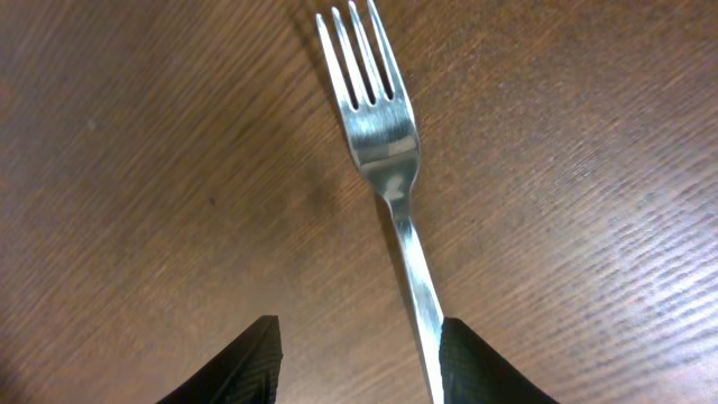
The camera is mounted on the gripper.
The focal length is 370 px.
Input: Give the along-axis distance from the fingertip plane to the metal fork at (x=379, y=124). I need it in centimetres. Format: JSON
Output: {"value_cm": 6.4}
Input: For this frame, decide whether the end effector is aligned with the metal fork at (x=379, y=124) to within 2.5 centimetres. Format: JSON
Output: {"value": false}
